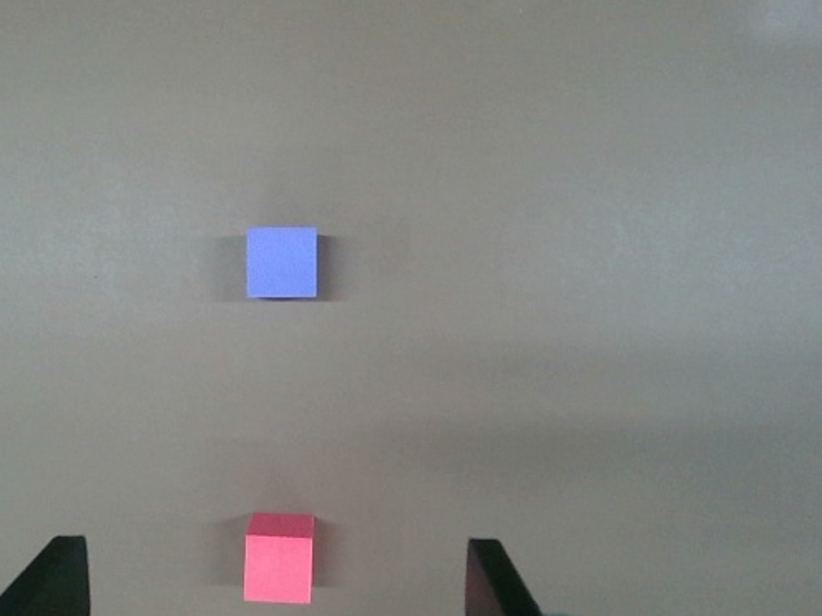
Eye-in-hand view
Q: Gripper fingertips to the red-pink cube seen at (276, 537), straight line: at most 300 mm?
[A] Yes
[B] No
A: [B]
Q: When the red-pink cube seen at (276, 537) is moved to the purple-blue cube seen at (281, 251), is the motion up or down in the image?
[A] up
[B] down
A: [A]
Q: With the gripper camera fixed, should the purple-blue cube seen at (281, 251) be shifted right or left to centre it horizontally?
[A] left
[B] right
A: [B]
